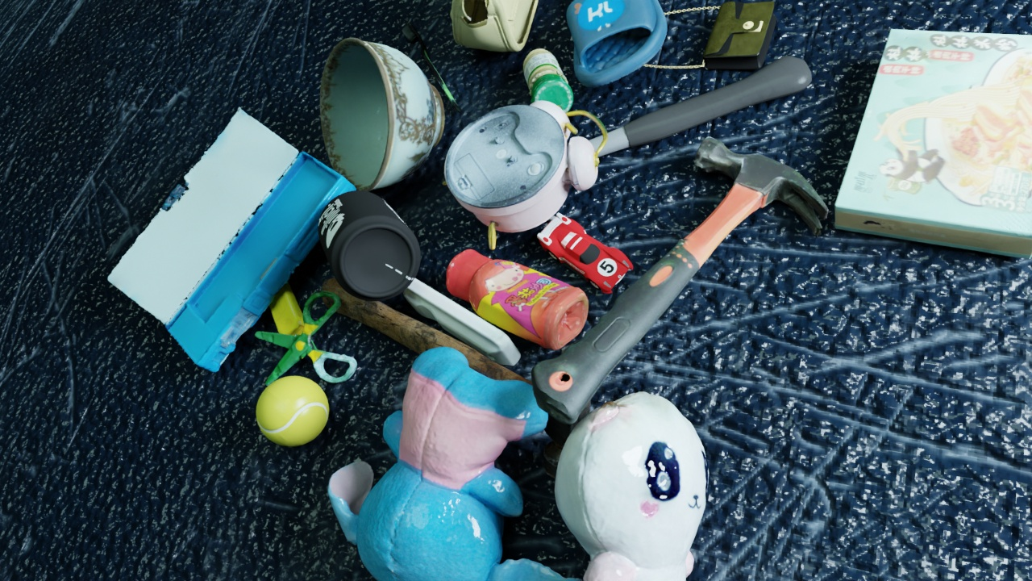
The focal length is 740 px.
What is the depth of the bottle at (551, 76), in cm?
77.8
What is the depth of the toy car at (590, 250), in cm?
68.9
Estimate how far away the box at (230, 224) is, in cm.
80.6
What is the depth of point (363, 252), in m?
0.674
